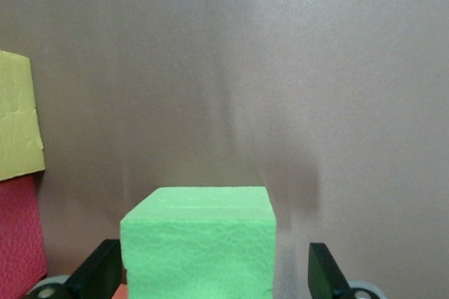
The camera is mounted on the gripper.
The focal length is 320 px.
1. Cutting the photo along a vertical line between the green block seen at 199,258 and the red block seen at 2,237, which half, right or left, would the red block seen at 2,237 end up in?
Left
2. Which direction should the red block seen at 2,237 be nudged, left or right, to bring it sideways toward the green block seen at 199,258 in the picture?
Right
